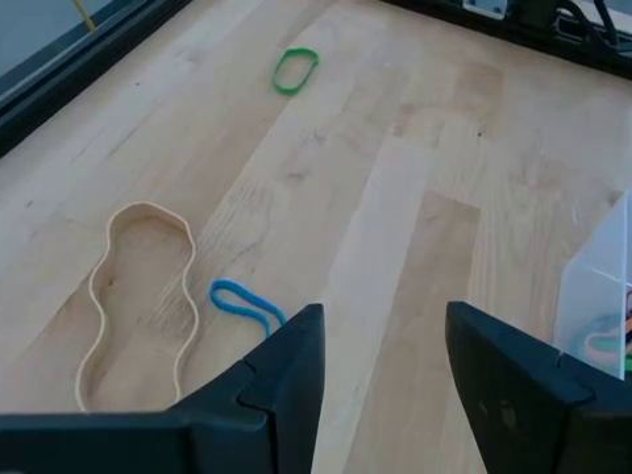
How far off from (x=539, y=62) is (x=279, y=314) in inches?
16.89

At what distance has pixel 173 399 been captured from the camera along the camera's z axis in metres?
0.239

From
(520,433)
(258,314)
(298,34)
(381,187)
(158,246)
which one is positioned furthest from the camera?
(298,34)

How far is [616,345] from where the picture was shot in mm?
202

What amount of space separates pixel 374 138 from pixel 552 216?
0.165m

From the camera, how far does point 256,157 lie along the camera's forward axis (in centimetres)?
35.0

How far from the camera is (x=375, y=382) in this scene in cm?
25.3

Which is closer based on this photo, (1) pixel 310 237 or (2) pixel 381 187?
(1) pixel 310 237

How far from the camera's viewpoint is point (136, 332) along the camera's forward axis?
10.21 inches

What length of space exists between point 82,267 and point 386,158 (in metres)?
0.242

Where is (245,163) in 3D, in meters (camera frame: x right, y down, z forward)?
(-0.056, -0.058, 0.345)

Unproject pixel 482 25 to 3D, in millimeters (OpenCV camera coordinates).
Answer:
(199, -252, 496)

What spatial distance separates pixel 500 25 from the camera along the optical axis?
19.24 inches

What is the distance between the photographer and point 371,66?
17.27 inches

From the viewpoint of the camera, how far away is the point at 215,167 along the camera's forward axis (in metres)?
0.340

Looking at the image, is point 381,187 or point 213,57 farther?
point 213,57

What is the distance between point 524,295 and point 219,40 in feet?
1.225

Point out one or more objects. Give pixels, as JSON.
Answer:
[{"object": "small blue band", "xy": [242, 303]}, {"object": "green band", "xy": [296, 69]}]
